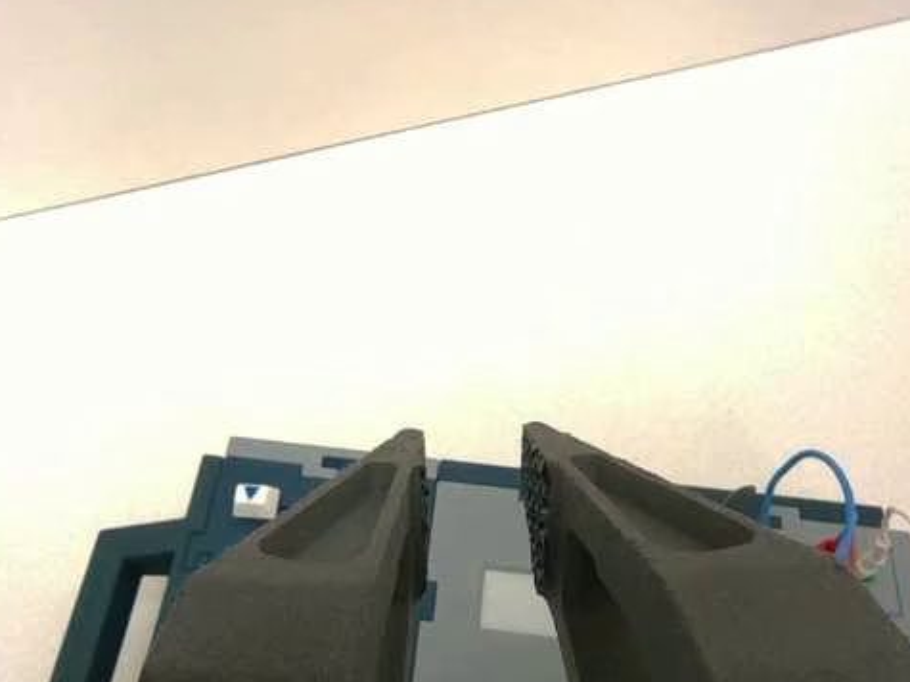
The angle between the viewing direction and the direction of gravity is 29 deg.
